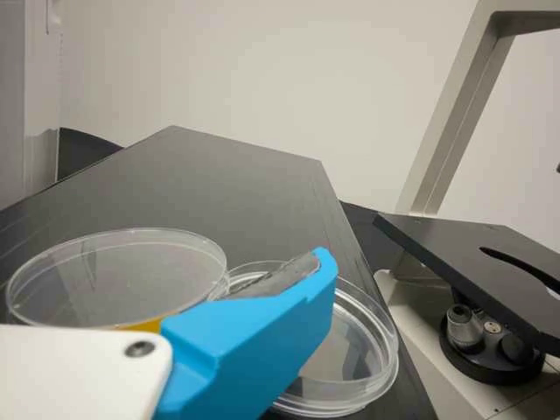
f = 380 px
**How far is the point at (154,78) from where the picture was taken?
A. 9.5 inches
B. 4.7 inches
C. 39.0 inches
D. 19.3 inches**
C.

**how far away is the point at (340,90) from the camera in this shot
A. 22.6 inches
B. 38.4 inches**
B.

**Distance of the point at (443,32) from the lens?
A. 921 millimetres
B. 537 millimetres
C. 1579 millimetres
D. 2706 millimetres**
A.

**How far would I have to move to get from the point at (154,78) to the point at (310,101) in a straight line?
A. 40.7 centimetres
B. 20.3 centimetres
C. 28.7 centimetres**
A.

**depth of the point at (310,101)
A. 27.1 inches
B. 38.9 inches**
B.

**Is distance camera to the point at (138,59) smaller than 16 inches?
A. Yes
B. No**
B.

